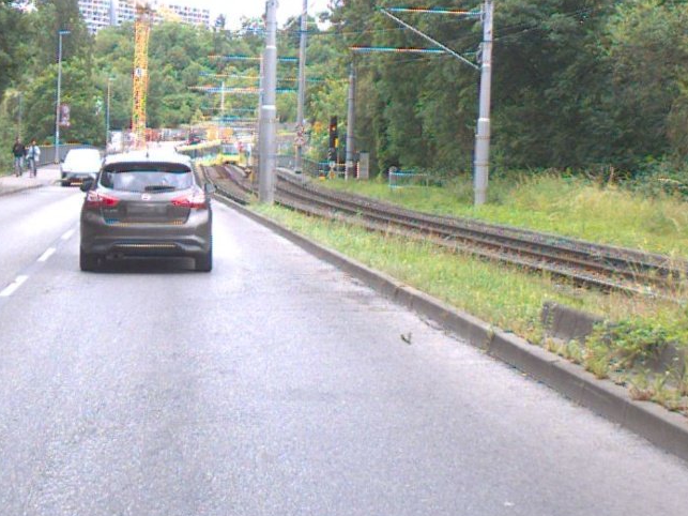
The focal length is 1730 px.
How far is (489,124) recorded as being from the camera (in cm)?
7356

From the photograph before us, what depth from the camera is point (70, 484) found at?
27.4 feet

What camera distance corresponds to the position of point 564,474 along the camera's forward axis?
8.76 metres

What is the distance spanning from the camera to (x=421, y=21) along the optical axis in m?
66.1

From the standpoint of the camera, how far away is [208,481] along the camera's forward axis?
839 centimetres

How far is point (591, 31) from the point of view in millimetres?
63452

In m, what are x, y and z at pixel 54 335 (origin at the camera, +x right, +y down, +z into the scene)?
(-2.56, 0.65, 15.17)

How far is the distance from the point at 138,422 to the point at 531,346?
404cm

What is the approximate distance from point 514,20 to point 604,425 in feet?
170

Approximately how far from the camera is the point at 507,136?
73392 mm

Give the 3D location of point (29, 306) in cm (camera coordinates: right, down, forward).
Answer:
(-327, 49, 1786)

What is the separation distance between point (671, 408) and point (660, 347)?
1.51 meters

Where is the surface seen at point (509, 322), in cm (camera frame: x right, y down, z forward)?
(141, 52, 1498)

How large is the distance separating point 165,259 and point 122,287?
1.77m

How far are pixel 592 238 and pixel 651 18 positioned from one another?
43.5 ft

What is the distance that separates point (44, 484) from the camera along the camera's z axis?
8311 millimetres

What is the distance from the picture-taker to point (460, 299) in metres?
17.4

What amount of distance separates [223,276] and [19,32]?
37.4 metres

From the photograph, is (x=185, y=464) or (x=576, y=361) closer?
(x=185, y=464)
